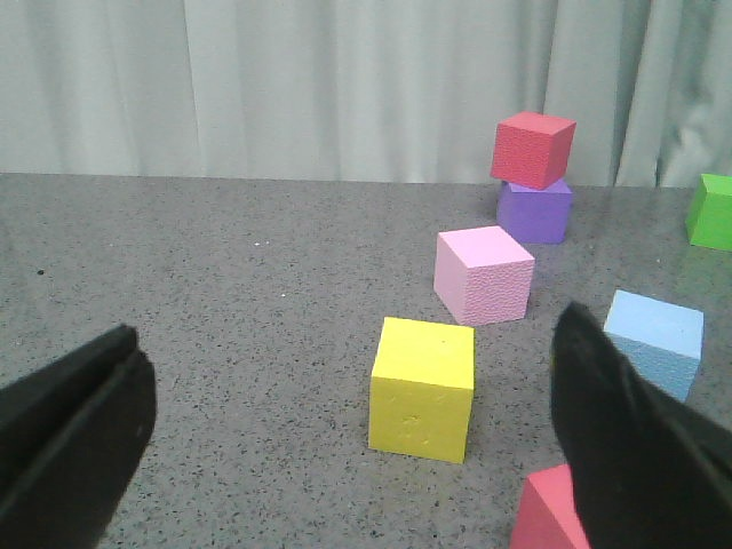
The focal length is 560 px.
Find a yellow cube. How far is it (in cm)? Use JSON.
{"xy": [423, 374], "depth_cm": 33.0}
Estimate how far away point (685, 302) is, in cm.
51.4
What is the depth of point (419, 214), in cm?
66.6
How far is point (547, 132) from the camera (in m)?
0.556
